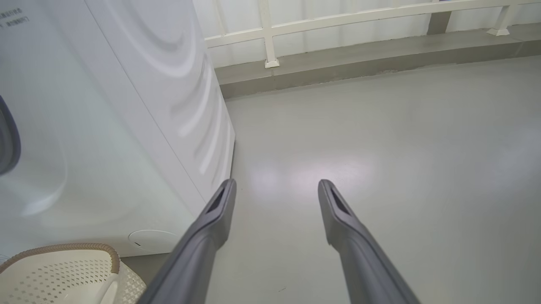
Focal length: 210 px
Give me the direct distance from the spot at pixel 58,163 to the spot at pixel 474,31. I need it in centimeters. 170.2 cm
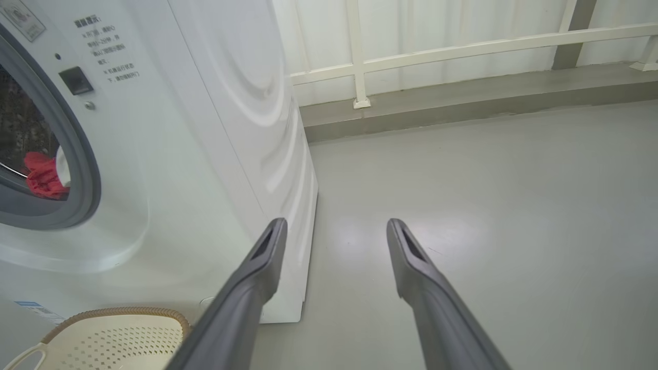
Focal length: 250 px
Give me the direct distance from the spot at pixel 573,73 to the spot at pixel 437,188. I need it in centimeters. 91.0 cm
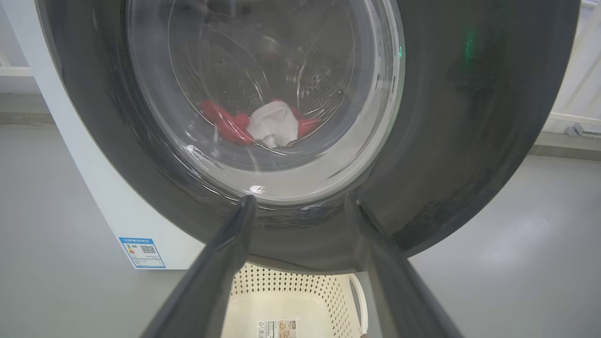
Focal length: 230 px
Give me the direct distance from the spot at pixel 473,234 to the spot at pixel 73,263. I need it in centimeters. 116.2 cm
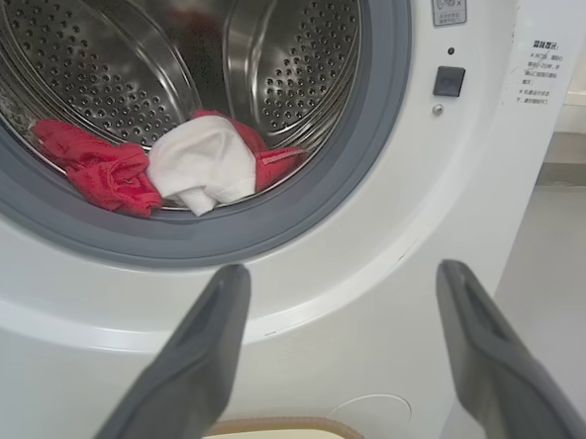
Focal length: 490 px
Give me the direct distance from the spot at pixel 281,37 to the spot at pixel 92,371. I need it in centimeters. 45.8 cm
